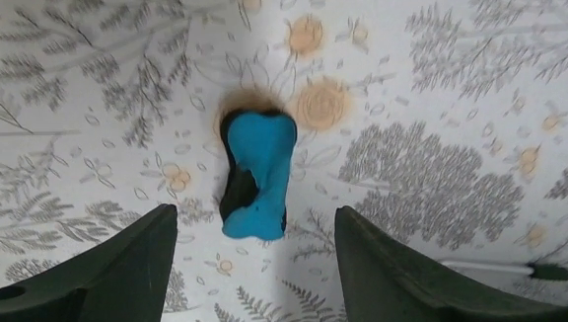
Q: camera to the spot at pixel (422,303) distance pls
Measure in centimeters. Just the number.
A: 7.0
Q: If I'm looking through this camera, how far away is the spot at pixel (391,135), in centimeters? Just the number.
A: 25.2
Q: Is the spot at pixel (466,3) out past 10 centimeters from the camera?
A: yes
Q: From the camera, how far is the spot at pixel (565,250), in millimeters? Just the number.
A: 308
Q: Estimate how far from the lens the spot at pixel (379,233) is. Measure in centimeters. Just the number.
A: 11.5
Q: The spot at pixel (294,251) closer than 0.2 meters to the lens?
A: no
